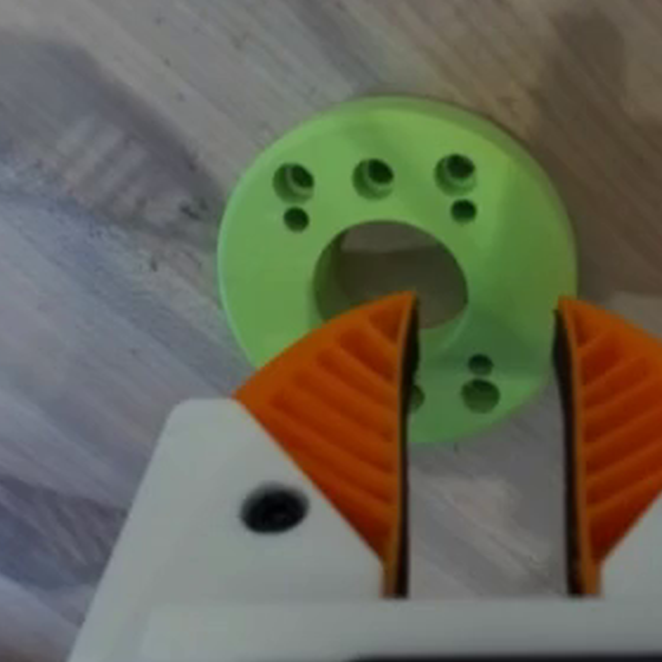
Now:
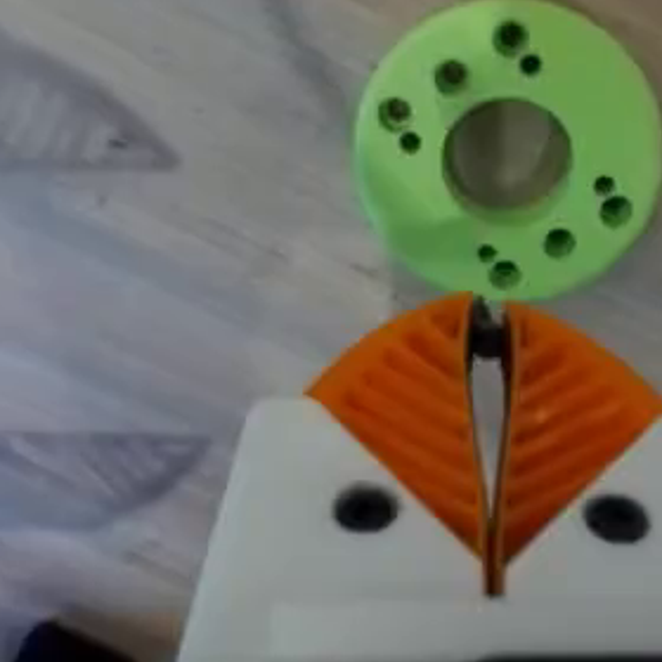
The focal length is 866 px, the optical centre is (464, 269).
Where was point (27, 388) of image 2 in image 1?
[19, 434]
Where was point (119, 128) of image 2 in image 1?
[195, 197]
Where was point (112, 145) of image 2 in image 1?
[183, 213]
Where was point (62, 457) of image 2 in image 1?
[39, 512]
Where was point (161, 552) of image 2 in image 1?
hidden
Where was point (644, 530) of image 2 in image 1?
on the gripper
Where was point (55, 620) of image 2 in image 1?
out of view
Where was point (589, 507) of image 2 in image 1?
on the gripper
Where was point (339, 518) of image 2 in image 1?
on the gripper
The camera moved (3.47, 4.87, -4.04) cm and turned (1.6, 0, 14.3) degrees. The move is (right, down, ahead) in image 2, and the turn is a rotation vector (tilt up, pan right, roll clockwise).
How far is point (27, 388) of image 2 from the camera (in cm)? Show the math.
Match in image 1: (19, 434)
Lens distortion: small
Corrected for the turn = (19, 434) rotated by (-1.6, 0, -14.3) degrees = (74, 565)
Disparity in y = 565 − 388 = 177 px
Pixels from centre = 565 − 269 = 296 px
Depth = (focal length × move down − pixels from centre × move ahead) / disparity = (866 × 4.87 − 296 × (-4.04)) / 177 = (4217.42 − (-1195.84)) / 177 = 5413.26 / 177 = 30.6 cm
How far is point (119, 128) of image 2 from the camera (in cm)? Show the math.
Match in image 1: (195, 197)
Lens distortion: small
Corrected for the turn = (195, 197) rotated by (-1.6, 0, -14.3) degrees = (189, 290)
Disparity in y = 290 − 128 = 162 px
Pixels from centre = 290 − 269 = 21 px
Depth = (focal length × move down − pixels from centre × move ahead) / disparity = (866 × 4.87 − 21 × (-4.04)) / 162 = (4217.42 − (-84.84)) / 162 = 4302.26 / 162 = 26.6 cm
